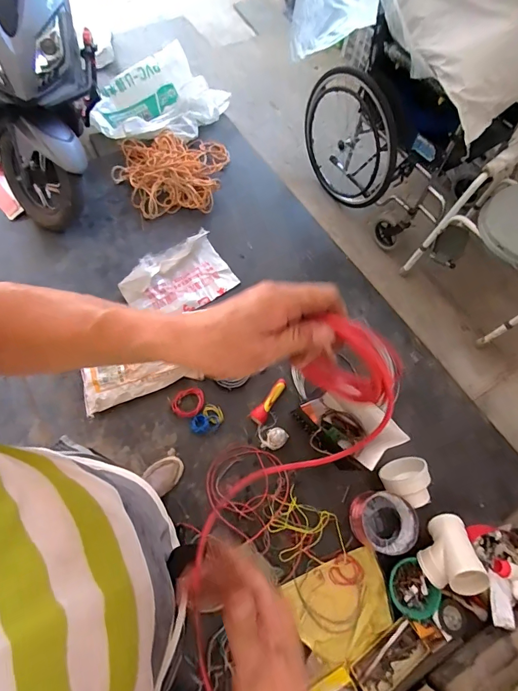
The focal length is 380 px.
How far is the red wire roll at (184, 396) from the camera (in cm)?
143.4
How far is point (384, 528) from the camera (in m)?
1.23
